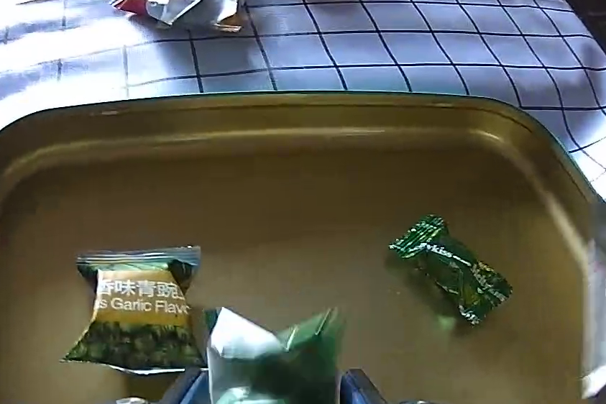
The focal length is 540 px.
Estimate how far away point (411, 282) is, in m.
0.24
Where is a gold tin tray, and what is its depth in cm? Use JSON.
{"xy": [266, 100], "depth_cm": 26.5}
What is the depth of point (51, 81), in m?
0.29
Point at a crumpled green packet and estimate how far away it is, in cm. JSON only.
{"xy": [276, 396], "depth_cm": 13.3}
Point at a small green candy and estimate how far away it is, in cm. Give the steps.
Position in the image: (453, 277)
Edges: (410, 227), (493, 308)
Size in pixels = √((493 − 410)² + (308 − 227)²) = 116 px
Real size ≈ 5.5 cm
Depth = focal length × real size ÷ size in pixels = 540 × 5.5 ÷ 116 = 25.6 cm
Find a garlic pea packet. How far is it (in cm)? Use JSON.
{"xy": [136, 313], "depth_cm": 19.1}
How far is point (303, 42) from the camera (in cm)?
32.2
